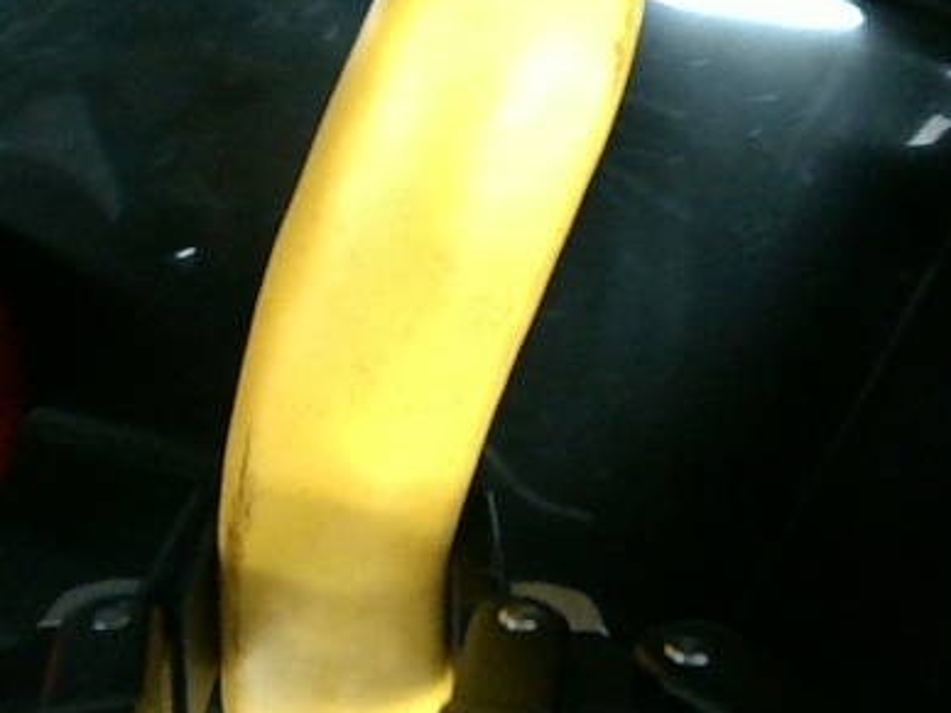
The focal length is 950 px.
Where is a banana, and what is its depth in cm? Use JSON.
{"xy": [474, 104], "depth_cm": 11.6}
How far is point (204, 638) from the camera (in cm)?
13.2
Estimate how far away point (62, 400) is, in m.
0.212
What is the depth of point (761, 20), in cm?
19.1
